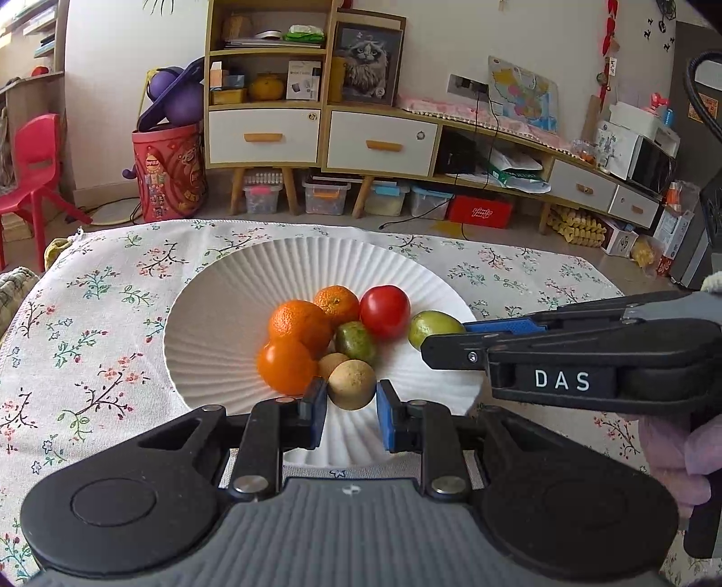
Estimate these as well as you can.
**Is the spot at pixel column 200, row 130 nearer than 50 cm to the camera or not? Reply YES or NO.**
NO

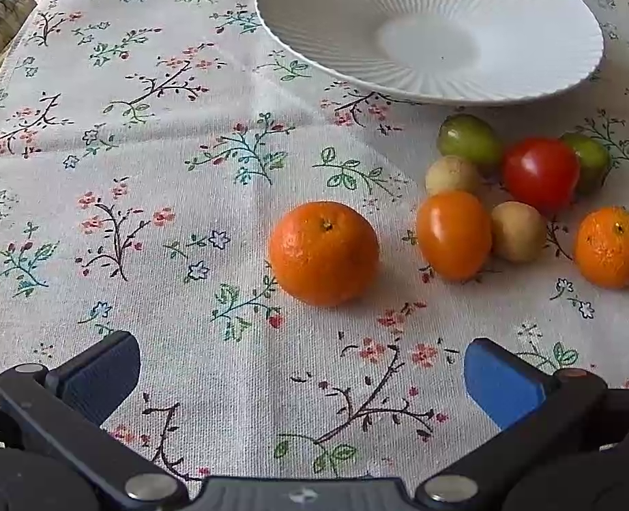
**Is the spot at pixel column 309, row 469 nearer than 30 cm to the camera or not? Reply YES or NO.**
YES

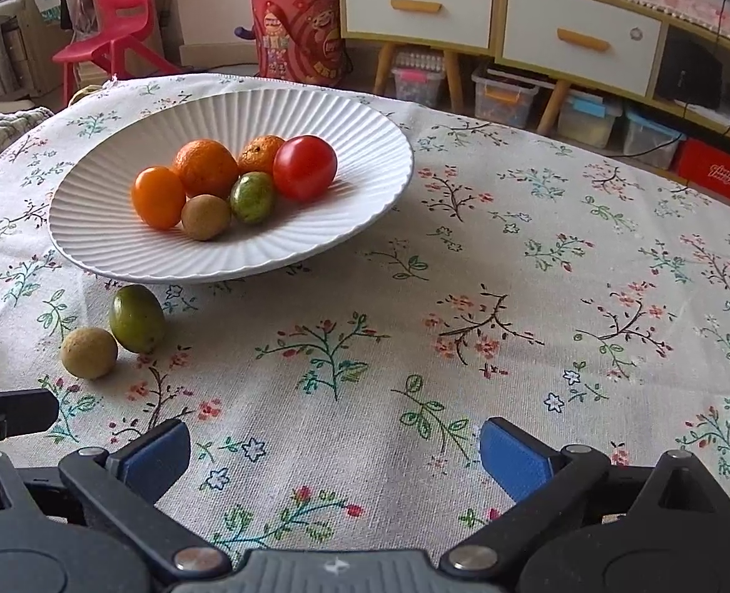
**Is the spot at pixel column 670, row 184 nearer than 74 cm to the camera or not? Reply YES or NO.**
YES

